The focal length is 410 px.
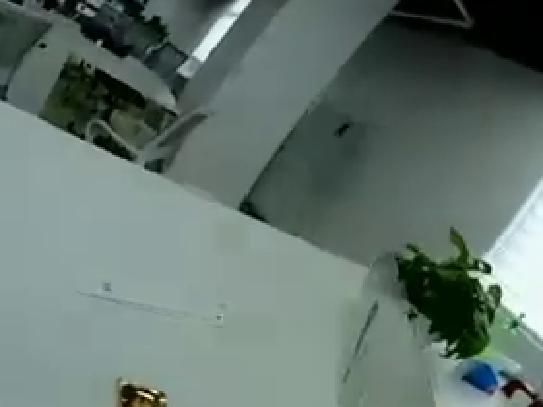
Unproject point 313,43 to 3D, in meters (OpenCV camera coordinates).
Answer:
(0.253, -1.238, 3.021)

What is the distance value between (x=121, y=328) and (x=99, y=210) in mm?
327

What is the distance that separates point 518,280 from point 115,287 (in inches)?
95.55

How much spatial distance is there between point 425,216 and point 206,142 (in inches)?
68.83

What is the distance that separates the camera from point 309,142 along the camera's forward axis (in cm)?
401.3

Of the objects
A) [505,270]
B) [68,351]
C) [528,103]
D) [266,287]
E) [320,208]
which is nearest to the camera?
[68,351]

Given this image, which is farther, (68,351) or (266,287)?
(266,287)

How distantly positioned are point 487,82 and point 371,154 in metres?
1.16

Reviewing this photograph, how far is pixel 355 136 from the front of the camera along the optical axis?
11.880ft

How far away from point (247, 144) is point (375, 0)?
5.056ft

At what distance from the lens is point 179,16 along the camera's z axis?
5489mm

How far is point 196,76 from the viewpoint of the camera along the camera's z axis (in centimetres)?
334.1

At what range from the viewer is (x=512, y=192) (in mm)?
2436

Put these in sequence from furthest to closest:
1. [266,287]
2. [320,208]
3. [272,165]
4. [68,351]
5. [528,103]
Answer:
[272,165], [320,208], [528,103], [266,287], [68,351]

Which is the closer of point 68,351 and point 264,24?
point 68,351

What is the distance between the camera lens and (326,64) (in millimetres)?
3154

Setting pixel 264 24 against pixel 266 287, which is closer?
pixel 266 287

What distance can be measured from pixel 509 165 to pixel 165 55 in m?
3.14

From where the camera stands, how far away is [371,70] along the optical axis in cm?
386.3

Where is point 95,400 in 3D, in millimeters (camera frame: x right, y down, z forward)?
(-211, 199, 389)

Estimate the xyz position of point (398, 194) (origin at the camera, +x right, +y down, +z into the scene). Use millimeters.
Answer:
(983, -74, 3084)

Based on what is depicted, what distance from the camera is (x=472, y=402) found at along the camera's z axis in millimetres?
964

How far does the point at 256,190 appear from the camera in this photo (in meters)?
4.28
